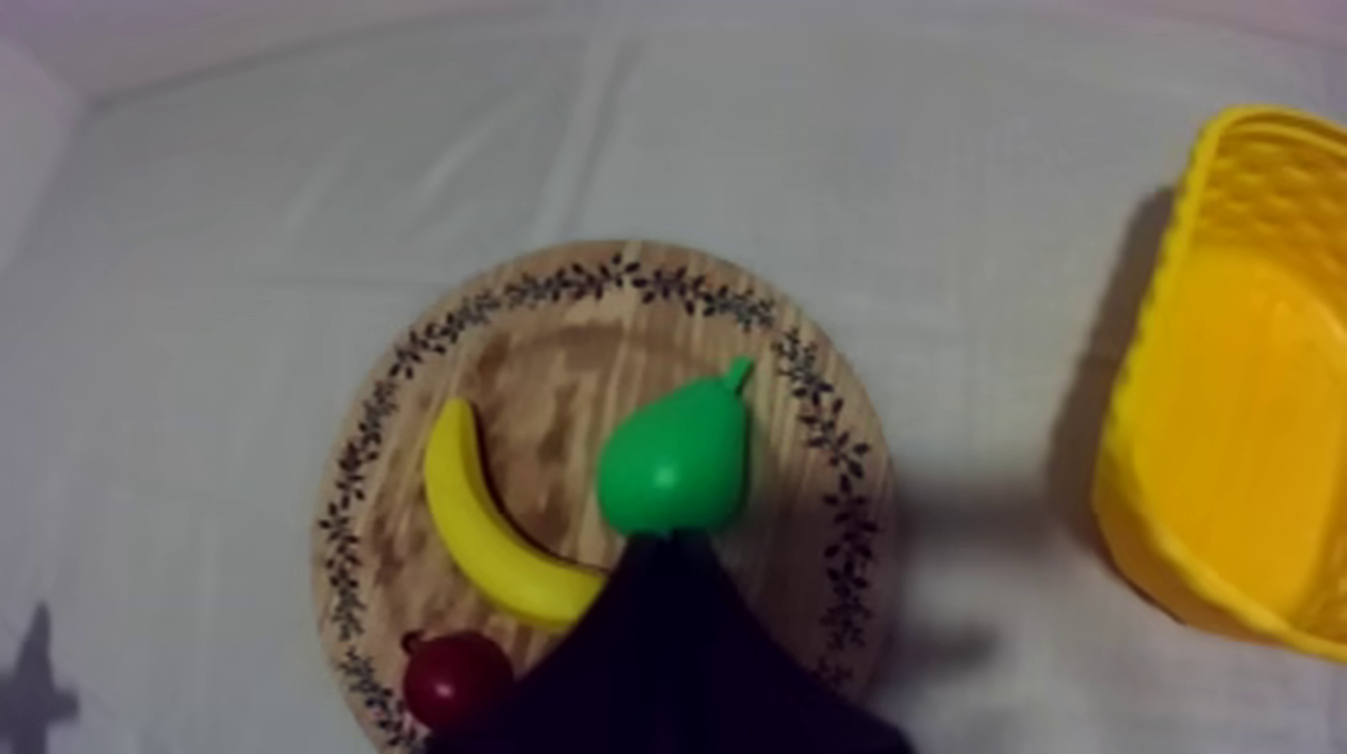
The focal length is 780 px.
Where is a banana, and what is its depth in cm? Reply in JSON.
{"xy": [536, 584], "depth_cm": 32.7}
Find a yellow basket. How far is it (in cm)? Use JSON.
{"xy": [1223, 452], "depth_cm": 31.2}
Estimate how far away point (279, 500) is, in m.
0.414
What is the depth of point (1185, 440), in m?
0.317
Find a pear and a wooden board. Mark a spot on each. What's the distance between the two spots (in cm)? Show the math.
Pear: at (676, 452), depth ≈ 31.4 cm
Wooden board: at (600, 319), depth ≈ 39.7 cm
Difference across the image ≈ 7.3 cm
Depth difference = 39.7 - 31.4 = 8.3 cm
Total distance = sqrt(difference across the image^2 + depth difference^2) = sqrt(7.3^2 + 8.3^2) = 11.1 cm
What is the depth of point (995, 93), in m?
0.405
